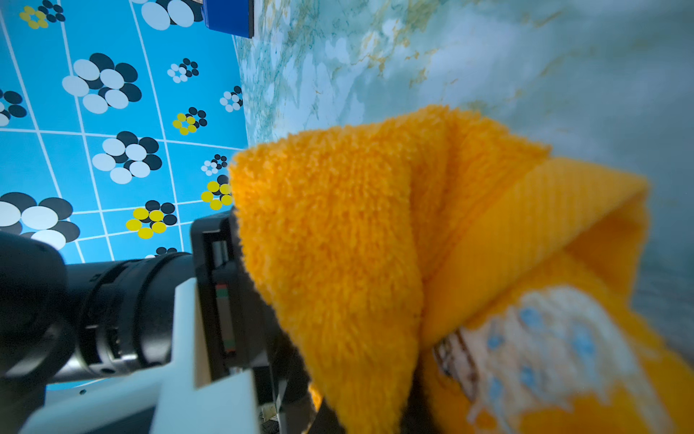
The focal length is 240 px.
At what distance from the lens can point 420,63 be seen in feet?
0.41

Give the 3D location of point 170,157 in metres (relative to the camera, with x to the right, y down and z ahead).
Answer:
(-0.468, -0.126, 0.593)

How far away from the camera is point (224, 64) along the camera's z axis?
60.2cm

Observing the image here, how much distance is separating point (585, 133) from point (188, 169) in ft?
2.46

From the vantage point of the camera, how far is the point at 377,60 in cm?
15.4

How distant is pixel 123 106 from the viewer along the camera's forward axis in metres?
0.53

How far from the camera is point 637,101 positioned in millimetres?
67

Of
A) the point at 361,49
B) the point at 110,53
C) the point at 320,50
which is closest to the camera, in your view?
the point at 361,49

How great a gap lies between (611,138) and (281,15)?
0.34m

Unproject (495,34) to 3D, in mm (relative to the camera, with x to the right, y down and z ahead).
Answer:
(52, -65, 94)

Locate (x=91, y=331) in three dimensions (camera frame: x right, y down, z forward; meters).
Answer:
(-0.122, 0.050, 0.110)

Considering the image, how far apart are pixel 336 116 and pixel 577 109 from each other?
0.16m

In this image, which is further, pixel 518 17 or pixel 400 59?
pixel 400 59

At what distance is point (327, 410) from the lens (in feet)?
0.20

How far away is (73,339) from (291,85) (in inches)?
10.63

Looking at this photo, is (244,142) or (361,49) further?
(244,142)

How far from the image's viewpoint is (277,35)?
30.9cm

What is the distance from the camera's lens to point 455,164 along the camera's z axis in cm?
6.2

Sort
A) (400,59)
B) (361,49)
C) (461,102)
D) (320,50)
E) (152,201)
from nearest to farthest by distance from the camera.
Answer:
(461,102) < (400,59) < (361,49) < (320,50) < (152,201)

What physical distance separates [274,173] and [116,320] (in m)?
0.12

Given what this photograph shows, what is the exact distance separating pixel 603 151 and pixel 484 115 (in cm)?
4.2

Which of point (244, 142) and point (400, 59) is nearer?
point (400, 59)

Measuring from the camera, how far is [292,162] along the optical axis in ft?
0.19
